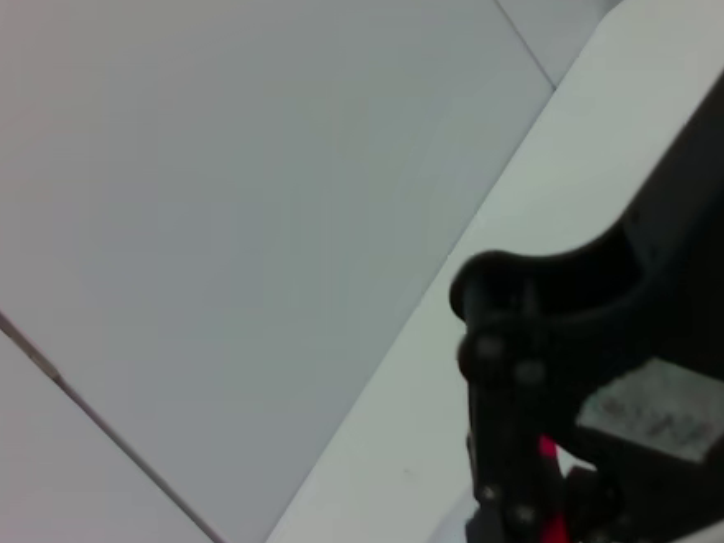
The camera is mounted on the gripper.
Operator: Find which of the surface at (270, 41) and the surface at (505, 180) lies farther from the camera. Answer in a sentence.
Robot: As for the surface at (270, 41) and the surface at (505, 180), the farther away is the surface at (505, 180).
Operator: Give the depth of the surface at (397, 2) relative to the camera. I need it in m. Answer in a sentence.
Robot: From where the picture was taken, the surface at (397, 2) is about 0.544 m away.
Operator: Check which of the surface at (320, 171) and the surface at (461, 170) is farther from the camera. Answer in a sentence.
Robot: Between the surface at (320, 171) and the surface at (461, 170), the object deeper in the scene is the surface at (461, 170).
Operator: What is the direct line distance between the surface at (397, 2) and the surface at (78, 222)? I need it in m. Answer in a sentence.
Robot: From the surface at (397, 2) to the surface at (78, 222) it is 0.239 m.
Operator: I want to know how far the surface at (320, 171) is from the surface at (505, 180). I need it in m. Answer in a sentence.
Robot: Going straight from the surface at (320, 171) to the surface at (505, 180) covers 0.142 m.
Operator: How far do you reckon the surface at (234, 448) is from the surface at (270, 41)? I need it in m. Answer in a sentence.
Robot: Measured in 3D, the distance from the surface at (234, 448) to the surface at (270, 41) is 0.190 m.
